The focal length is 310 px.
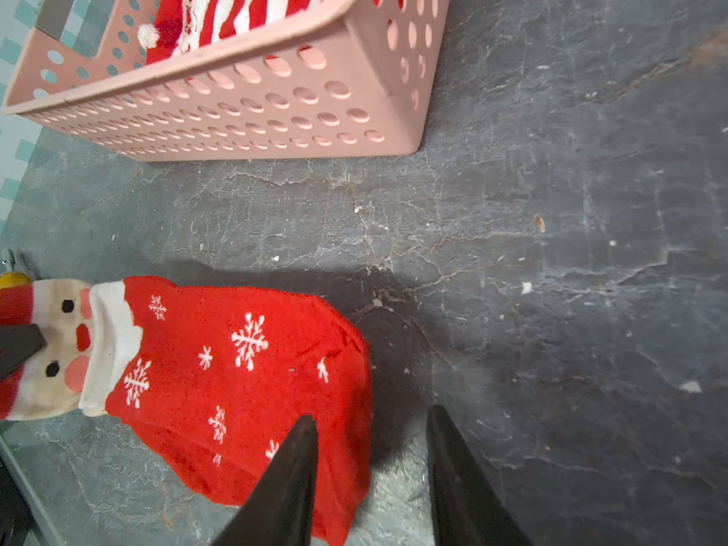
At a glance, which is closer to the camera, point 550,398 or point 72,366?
point 550,398

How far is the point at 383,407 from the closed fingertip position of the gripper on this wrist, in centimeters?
4.3

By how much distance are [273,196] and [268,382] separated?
10.8 centimetres

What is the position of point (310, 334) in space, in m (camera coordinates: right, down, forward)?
(-0.024, 0.025, 0.139)

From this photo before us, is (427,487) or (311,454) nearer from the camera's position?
(311,454)

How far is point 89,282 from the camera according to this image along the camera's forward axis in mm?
282

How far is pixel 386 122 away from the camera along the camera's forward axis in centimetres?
12.7

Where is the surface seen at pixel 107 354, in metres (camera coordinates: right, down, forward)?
(-0.165, 0.049, 0.199)

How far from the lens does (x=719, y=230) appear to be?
9.9cm

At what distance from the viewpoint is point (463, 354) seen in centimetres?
12.8

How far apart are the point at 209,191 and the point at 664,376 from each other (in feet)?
0.863

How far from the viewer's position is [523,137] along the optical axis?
133 millimetres

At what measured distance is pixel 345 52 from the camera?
92 mm

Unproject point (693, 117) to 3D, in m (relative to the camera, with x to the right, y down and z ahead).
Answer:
(0.119, -0.052, 0.107)

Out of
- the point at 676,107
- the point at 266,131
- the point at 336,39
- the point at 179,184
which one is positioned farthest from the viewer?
the point at 179,184

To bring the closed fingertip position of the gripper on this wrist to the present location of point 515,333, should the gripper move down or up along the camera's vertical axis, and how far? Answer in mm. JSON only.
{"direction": "up", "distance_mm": 26}

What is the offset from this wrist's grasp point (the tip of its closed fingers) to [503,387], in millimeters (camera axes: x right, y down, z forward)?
(53, -7, 23)

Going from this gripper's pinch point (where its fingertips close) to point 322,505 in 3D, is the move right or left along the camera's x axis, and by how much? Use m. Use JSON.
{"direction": "left", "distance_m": 0.018}

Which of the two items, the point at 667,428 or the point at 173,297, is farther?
the point at 173,297

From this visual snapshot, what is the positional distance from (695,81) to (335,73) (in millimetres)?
132

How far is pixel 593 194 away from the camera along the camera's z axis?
117mm

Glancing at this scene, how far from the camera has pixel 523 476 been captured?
0.111 meters

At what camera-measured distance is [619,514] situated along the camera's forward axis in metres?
0.098

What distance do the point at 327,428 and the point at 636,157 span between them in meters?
0.154

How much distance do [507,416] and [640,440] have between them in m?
0.039

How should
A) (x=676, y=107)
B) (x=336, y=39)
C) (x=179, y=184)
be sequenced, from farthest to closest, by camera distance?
(x=179, y=184)
(x=676, y=107)
(x=336, y=39)

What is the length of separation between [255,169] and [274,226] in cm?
4.7
